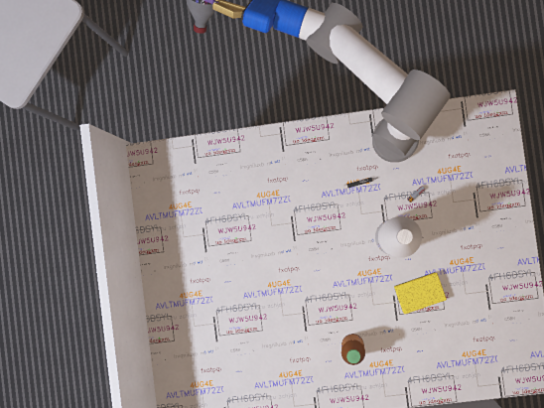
> The spot at pixel (379,145) is how far from the camera, in m? A rough figure will do.
About 1.4 meters from the camera.
> The spot at pixel (358,356) is how far from the camera, in m? A rough figure will do.
About 1.3 meters from the camera.
> The sponge at (420,293) is how far from the camera, in m? A rough figure will do.
About 1.4 meters from the camera.
